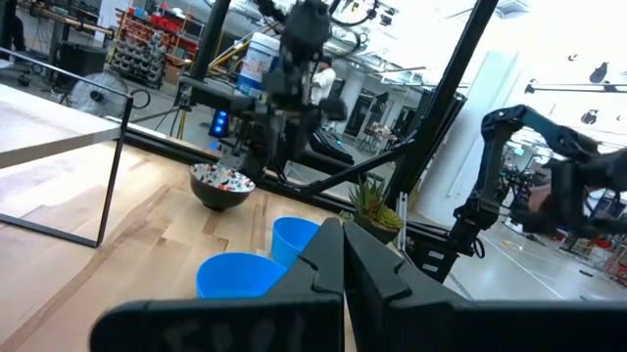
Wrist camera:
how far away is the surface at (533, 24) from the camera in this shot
Approximately 4131 millimetres.

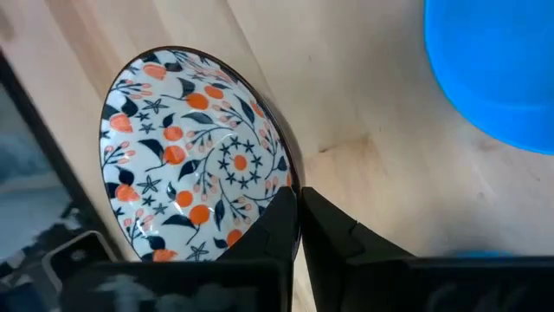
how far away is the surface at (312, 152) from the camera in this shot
Approximately 185 millimetres.

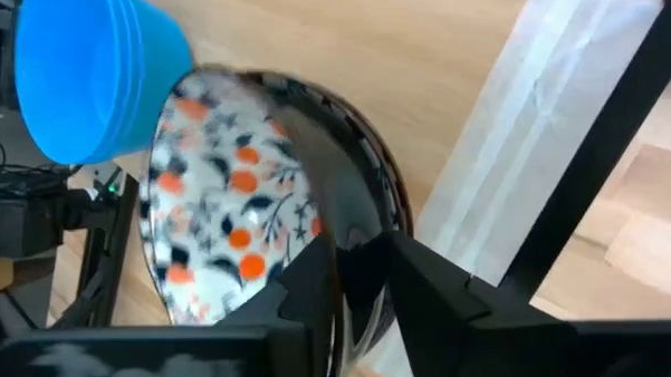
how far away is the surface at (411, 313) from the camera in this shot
Approximately 91 millimetres.

